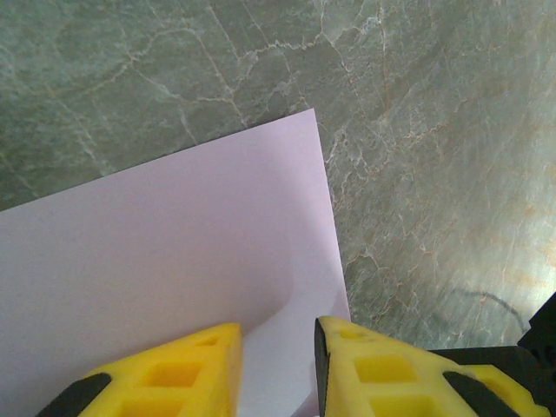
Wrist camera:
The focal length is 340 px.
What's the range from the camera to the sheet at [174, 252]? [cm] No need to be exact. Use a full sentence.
The distance from the camera to the sheet at [174, 252] is 8 cm.
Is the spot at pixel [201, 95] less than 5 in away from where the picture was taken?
yes
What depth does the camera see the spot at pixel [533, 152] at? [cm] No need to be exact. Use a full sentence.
Looking through the camera, the spot at pixel [533, 152] is about 28 cm away.
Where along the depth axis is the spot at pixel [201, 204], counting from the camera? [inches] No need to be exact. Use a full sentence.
The estimated depth of the spot at pixel [201, 204] from the camera is 3 in.
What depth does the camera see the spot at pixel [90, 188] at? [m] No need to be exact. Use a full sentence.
The spot at pixel [90, 188] lies at roughly 0.07 m from the camera.
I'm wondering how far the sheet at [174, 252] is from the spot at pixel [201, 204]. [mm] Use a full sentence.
The sheet at [174, 252] lies at a distance from the spot at pixel [201, 204] of about 13 mm.
